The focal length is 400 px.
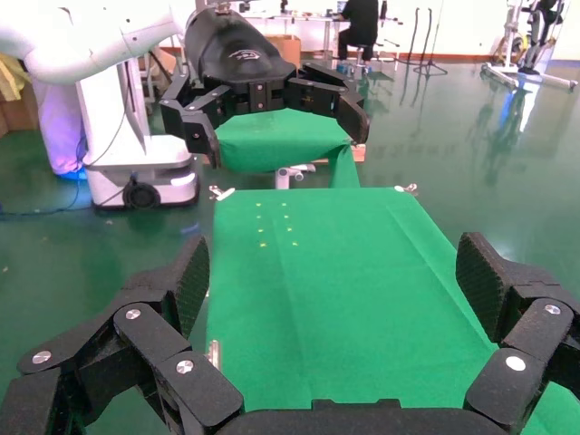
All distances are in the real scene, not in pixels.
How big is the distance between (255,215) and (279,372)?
18.46 inches

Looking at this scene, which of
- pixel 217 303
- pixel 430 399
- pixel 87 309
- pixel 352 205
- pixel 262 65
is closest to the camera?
pixel 262 65

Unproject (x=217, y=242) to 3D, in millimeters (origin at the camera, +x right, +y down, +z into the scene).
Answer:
(-161, 57, 903)

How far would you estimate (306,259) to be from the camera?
86.2 centimetres

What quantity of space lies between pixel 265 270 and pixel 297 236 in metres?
0.144

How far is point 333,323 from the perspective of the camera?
70.9 centimetres

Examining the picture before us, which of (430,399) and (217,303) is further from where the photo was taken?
(217,303)

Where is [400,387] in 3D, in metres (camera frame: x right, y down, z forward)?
(0.171, 0.264, 0.600)

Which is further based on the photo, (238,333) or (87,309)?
(87,309)

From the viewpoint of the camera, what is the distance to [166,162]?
70.42 inches

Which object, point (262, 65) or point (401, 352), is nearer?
point (262, 65)

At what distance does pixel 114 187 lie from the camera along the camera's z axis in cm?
184.2

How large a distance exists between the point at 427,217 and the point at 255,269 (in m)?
0.478

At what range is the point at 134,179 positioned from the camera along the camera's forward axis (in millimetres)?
1812

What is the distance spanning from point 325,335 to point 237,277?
0.725 ft

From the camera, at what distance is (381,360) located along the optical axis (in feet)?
2.108

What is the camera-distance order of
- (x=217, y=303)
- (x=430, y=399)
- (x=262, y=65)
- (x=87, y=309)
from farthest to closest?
(x=87, y=309)
(x=217, y=303)
(x=430, y=399)
(x=262, y=65)

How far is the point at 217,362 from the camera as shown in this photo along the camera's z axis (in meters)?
0.632

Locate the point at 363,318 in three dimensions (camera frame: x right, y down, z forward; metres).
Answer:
(0.136, 0.186, 0.718)

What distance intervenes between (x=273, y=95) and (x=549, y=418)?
23.79 inches

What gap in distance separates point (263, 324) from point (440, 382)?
30.8 cm

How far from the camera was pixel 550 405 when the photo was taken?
1.860 ft

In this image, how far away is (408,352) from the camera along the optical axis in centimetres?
65.6
